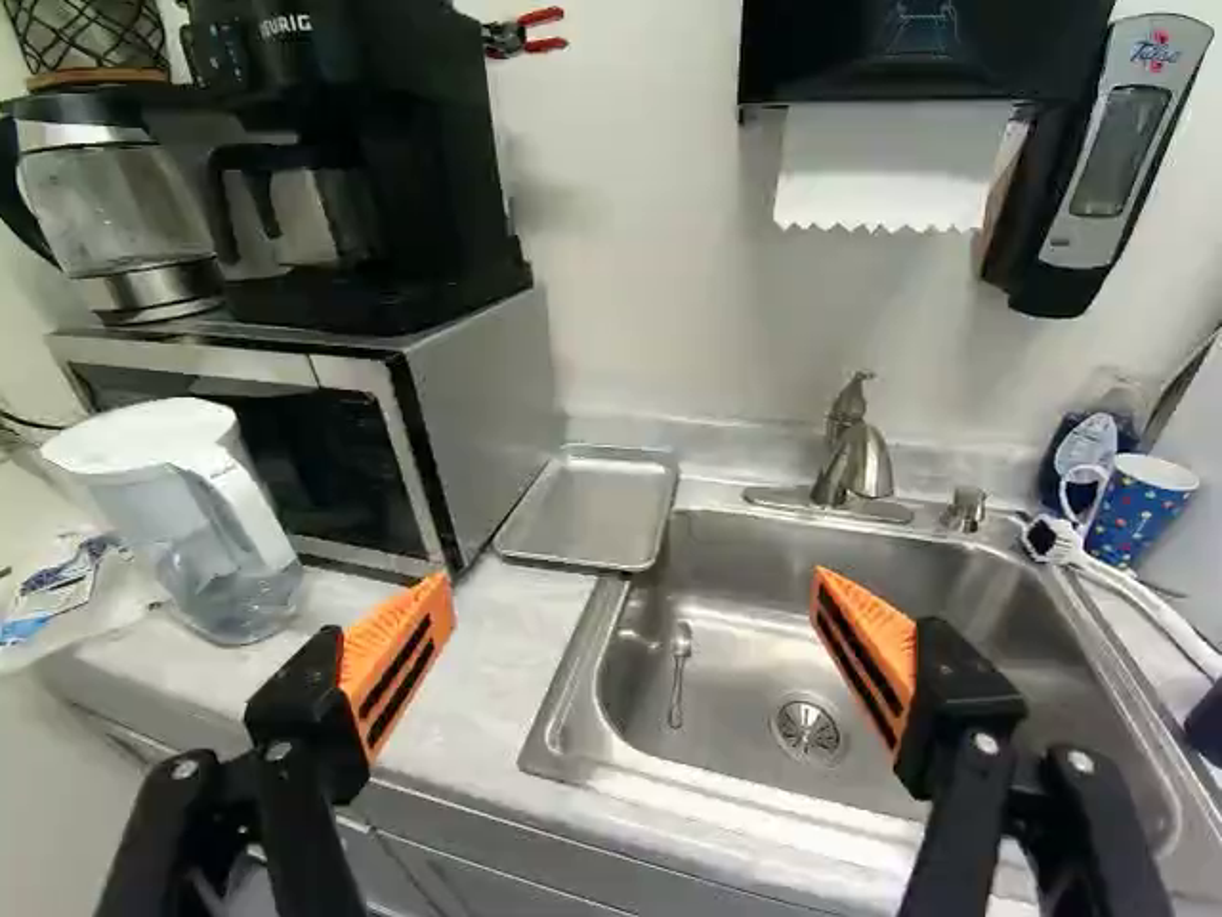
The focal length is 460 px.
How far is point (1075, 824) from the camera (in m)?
0.087
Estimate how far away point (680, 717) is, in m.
0.623
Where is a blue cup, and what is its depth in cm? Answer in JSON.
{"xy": [1148, 491], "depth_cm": 52.2}
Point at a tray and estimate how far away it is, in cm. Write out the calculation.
Location: (596, 511)
Edge pixels: (524, 500), (668, 513)
Size in pixels = √((668 − 524)² + (513 − 500)²) = 145 px
Physical size ≈ 21.9 cm
Distance = focal length × physical size ÷ size in pixels = 460 × 21.9 ÷ 145 = 69.5 cm
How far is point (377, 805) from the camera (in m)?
0.467
